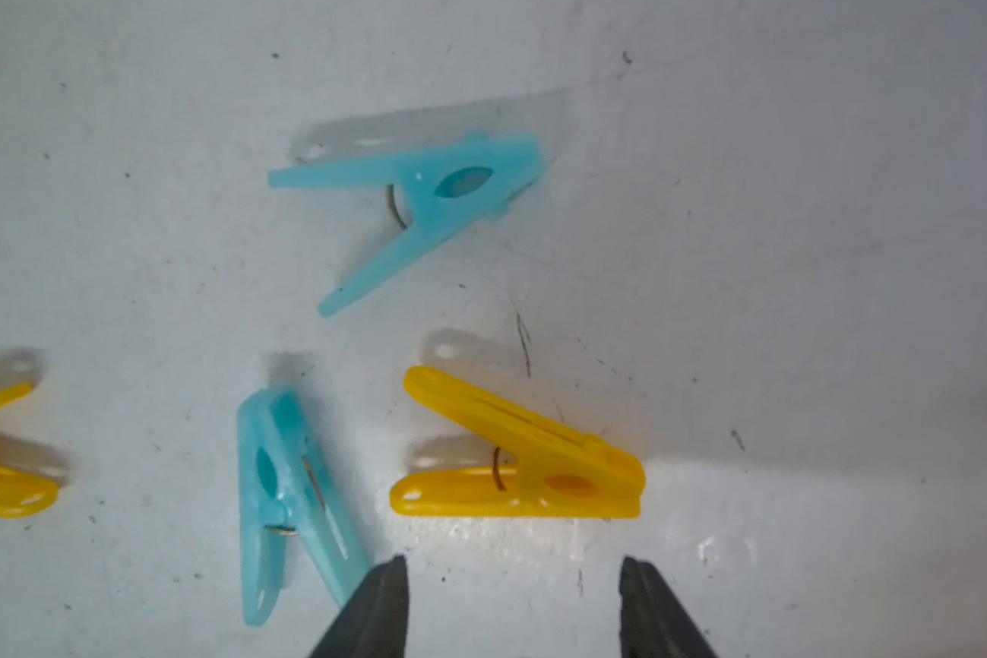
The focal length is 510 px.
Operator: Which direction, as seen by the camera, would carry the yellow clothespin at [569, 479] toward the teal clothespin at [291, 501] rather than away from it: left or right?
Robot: left
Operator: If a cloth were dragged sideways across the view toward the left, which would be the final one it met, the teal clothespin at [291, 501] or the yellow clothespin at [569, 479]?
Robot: the teal clothespin
